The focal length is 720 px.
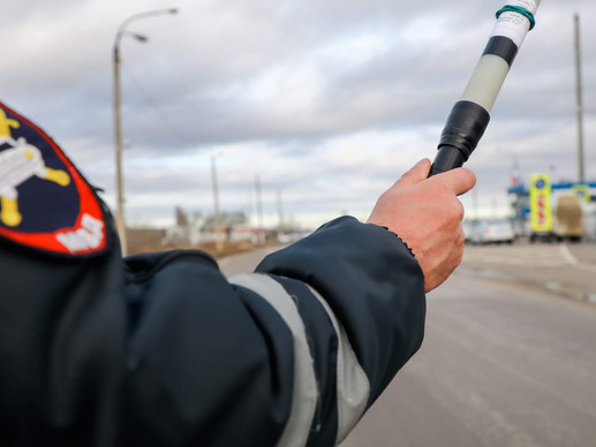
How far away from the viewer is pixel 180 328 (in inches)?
31.8

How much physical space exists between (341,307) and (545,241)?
153ft

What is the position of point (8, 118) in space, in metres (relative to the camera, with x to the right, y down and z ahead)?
(-0.34, -0.12, 0.82)

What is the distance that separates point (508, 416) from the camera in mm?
5343

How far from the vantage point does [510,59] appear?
1387 mm

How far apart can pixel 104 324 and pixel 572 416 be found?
16.9 ft

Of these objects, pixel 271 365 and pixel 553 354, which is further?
pixel 553 354

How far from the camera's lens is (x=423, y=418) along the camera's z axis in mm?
5361

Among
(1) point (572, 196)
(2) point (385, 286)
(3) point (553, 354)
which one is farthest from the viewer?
(1) point (572, 196)

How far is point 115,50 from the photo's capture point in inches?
783

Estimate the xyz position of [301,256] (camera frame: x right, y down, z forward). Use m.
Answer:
(0.00, 0.05, 1.02)

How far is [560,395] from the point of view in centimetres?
589

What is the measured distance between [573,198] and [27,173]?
44128mm

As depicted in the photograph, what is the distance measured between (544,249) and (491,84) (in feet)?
110

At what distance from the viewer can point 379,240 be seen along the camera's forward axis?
1.07 meters

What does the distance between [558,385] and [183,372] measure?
6.09m

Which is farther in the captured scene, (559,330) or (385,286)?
(559,330)

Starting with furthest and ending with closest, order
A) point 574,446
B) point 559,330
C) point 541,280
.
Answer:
point 541,280 → point 559,330 → point 574,446

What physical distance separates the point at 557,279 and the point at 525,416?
12.5 meters

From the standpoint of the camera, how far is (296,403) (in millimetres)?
874

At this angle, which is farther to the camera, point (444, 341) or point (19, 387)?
point (444, 341)

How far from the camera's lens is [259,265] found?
3.59 ft

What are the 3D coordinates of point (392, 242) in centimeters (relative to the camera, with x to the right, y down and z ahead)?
(14, 3, 108)
